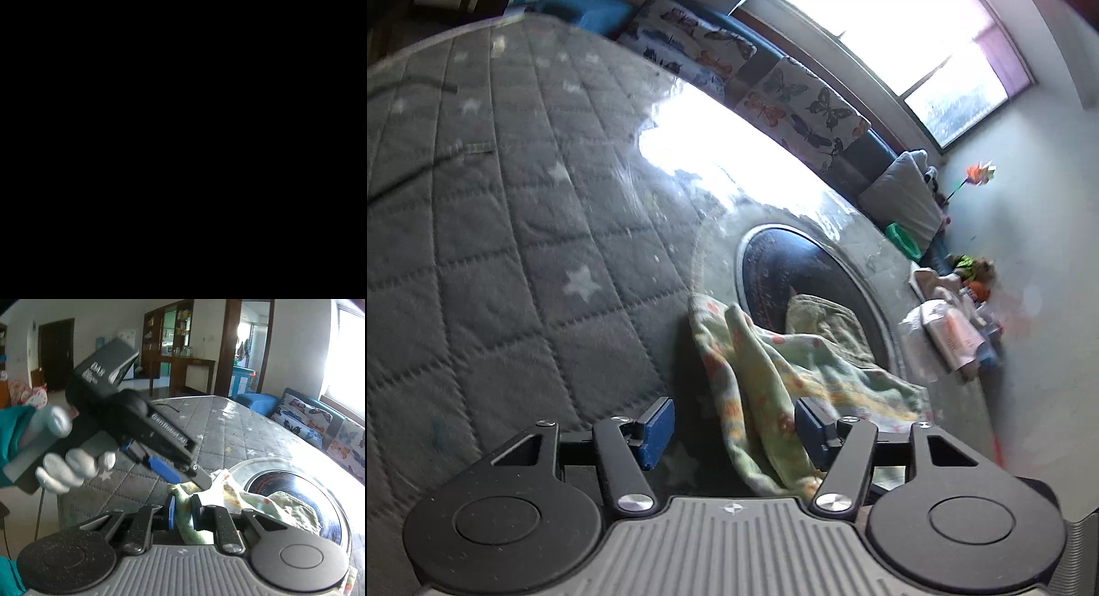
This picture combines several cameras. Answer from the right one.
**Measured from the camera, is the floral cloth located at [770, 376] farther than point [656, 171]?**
no

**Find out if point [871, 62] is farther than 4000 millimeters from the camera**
no

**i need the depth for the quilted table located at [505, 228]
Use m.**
The camera is 0.169 meters from the quilted table located at [505, 228].

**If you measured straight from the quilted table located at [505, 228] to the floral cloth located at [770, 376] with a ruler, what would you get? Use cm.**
Roughly 18.6 centimeters.

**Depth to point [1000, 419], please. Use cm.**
Maybe 138.2 centimeters.

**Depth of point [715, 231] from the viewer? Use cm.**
Its depth is about 29.3 centimeters.

